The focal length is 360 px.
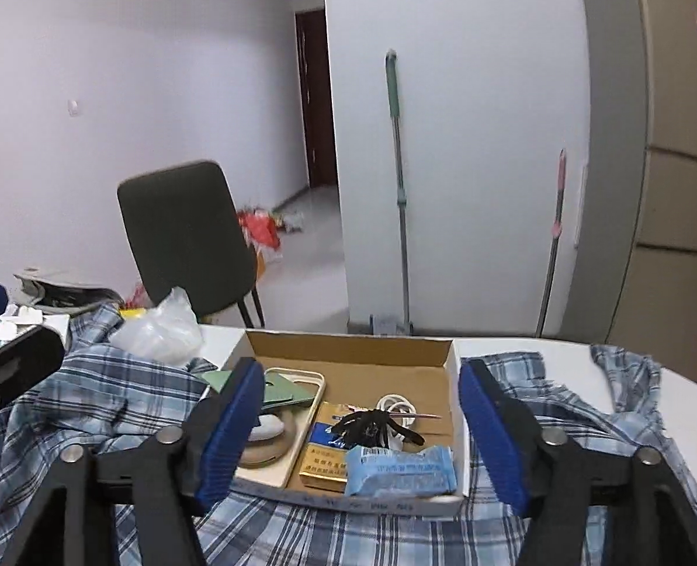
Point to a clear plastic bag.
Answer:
(161, 330)

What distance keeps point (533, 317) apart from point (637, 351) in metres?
0.579

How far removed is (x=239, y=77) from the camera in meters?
2.532

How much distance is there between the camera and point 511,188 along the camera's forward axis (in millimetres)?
1163

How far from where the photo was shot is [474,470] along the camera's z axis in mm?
271

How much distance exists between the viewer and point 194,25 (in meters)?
1.868

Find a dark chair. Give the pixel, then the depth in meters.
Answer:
(184, 236), 1.005 meters

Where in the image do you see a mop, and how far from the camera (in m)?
(401, 190), 1.260 m

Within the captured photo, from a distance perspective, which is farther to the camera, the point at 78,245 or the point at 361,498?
the point at 78,245

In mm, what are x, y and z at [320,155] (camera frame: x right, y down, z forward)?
(-324, -1444, 3902)

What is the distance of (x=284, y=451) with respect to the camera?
293 millimetres

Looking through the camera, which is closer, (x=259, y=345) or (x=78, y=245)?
(x=259, y=345)

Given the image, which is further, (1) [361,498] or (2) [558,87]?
(2) [558,87]

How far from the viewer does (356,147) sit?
1256mm

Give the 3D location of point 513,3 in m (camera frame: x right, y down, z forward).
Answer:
(0.552, -0.938, 0.837)

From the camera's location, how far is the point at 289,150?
3.547 m

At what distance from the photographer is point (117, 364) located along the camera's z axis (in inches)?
13.22

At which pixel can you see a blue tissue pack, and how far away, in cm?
[401, 471], 23.6 cm

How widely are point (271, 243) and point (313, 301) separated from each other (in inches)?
27.87

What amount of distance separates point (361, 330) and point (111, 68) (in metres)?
1.929

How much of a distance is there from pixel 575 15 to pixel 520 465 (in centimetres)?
139.4
